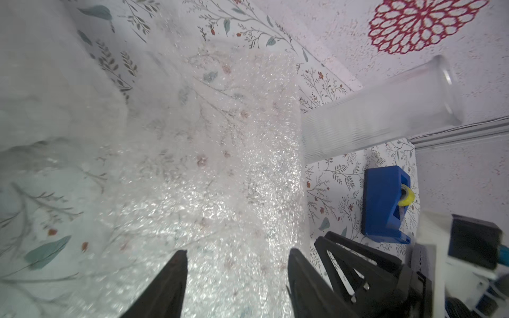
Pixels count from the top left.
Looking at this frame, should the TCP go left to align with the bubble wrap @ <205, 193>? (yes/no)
Yes
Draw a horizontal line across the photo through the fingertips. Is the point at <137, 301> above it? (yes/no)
No
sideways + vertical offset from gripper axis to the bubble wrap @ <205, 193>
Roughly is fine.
Left: 5 cm, then down: 6 cm
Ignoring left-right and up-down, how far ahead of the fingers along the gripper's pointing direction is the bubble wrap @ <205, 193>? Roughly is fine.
13 cm
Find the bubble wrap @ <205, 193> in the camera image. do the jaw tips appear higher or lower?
Lower
